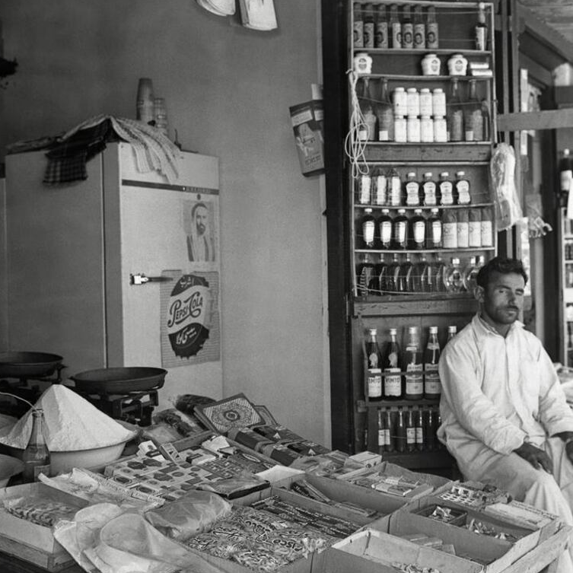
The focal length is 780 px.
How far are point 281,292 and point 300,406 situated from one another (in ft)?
2.45

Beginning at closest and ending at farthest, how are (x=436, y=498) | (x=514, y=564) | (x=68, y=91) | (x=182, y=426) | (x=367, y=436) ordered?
(x=514, y=564), (x=436, y=498), (x=182, y=426), (x=367, y=436), (x=68, y=91)

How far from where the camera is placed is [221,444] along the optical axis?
2.91 meters

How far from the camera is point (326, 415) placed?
4.93m

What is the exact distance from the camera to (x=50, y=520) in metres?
2.10

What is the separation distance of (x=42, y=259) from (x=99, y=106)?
1.33 m

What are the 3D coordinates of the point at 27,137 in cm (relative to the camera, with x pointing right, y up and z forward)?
(-204, 118, 617)

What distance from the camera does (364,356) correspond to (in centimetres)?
470

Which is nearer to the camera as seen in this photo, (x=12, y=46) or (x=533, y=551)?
(x=533, y=551)

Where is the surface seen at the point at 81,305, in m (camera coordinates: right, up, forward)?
(-1.28, -0.12, 4.89)

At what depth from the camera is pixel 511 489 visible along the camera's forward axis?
347cm

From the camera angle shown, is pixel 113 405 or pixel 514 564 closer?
pixel 514 564

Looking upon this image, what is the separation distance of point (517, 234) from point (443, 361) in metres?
1.39

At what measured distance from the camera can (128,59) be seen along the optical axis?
555cm

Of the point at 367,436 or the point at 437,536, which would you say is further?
the point at 367,436

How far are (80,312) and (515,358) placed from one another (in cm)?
264

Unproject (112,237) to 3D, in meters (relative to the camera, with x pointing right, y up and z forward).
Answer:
(-1.06, 0.30, 4.75)

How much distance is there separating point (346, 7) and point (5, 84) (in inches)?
120

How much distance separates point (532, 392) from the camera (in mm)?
3920

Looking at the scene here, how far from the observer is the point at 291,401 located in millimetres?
5040

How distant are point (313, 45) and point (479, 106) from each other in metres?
1.10

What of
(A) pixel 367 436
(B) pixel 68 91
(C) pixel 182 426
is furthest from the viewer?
(B) pixel 68 91

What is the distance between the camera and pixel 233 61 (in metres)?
5.16
